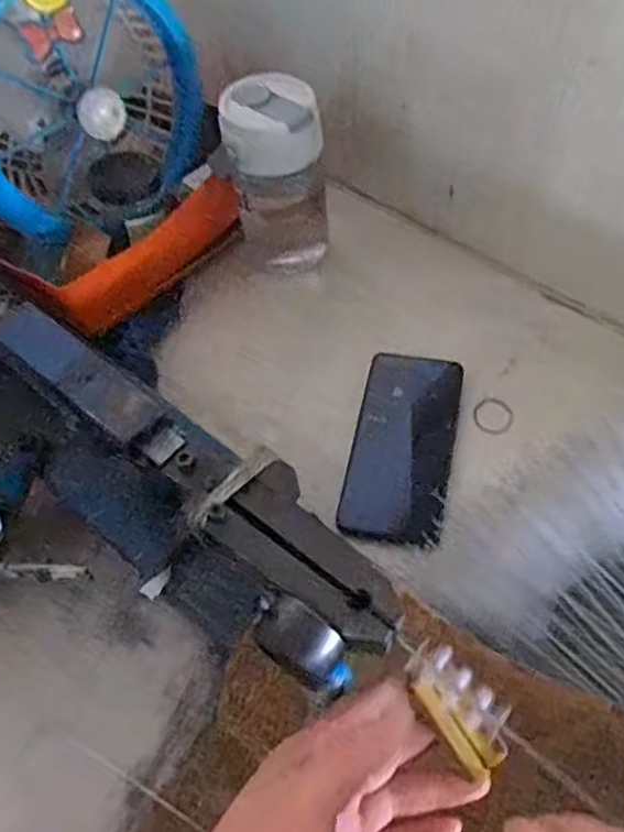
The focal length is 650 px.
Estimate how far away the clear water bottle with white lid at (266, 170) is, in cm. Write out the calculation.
Opposite edges: (262, 72), (291, 269)
Real size across the view ~ 17.3 cm
Size in the image = sqrt((291 - 262)**2 + (269 - 72)**2) = 199 px
Depth = focal length * real size / size in the image = 650 * 17.3 / 199 = 56.5 cm
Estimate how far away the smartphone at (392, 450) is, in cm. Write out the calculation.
Opposite edges: (417, 356), (385, 543)
Real size across the view ~ 14.9 cm
Size in the image = sqrt((417 - 385)**2 + (543 - 356)**2) = 190 px
Depth = focal length * real size / size in the image = 650 * 14.9 / 190 = 51.0 cm
